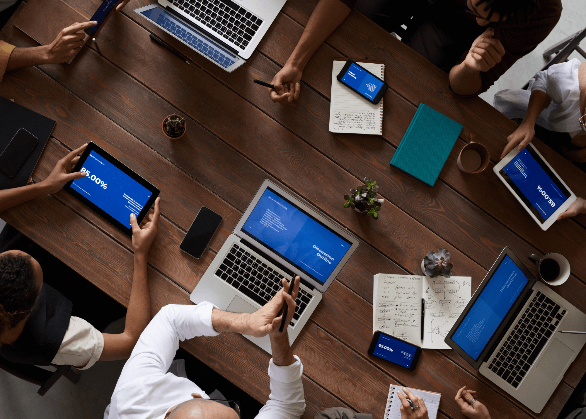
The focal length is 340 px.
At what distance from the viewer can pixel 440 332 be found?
4.40 ft

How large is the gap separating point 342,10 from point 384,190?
2.45ft

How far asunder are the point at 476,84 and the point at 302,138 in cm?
74

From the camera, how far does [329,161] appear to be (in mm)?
1396

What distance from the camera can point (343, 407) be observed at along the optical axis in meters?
1.28

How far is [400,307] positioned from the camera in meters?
1.34

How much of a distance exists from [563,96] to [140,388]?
206 cm

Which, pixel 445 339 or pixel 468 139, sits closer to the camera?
pixel 445 339

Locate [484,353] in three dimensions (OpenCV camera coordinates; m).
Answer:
(0.71, 0.53, 1.27)

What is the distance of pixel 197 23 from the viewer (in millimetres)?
1329

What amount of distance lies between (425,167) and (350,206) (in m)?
0.35

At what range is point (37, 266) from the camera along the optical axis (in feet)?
4.00

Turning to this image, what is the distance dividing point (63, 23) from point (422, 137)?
1525 mm

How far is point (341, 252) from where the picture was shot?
4.10 feet

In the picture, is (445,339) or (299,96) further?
(299,96)

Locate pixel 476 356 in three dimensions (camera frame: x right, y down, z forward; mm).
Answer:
(675, 541, 1260)

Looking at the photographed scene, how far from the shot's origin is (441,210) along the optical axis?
140 cm

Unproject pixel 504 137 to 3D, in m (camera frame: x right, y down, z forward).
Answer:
(0.89, -0.30, 1.44)

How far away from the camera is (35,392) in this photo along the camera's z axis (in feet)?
6.35

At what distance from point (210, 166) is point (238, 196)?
0.55 feet
